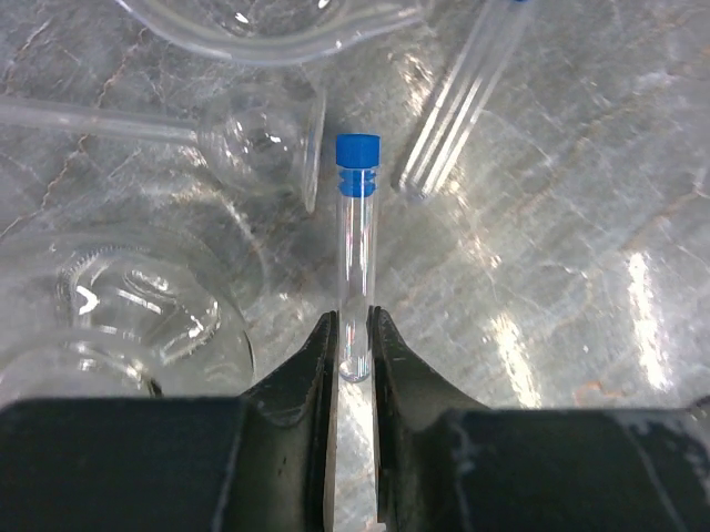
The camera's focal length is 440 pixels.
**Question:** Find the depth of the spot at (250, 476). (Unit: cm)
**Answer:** 4.4

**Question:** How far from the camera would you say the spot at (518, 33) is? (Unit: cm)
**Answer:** 13.5

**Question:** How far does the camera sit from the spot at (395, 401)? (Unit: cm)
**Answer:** 7.5

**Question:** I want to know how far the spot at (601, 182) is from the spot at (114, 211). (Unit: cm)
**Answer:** 17.1

